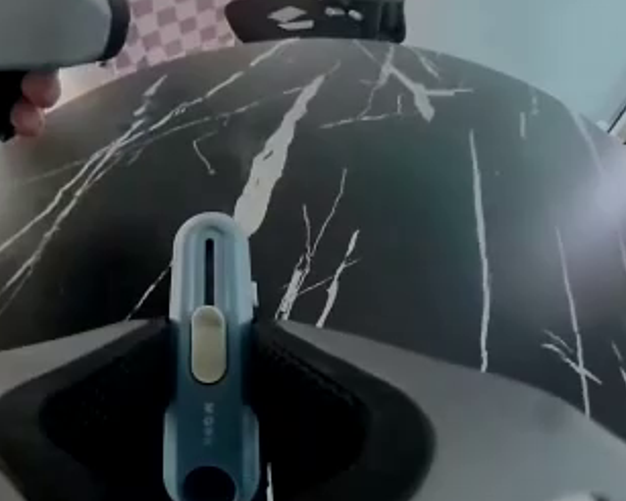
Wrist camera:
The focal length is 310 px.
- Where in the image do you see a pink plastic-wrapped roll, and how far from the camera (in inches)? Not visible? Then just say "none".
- none
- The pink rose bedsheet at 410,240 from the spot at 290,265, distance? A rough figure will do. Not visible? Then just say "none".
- none
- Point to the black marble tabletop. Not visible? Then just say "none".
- 482,186
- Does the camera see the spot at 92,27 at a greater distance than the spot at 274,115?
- No
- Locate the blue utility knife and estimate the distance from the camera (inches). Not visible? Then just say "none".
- 206,359, 4 inches
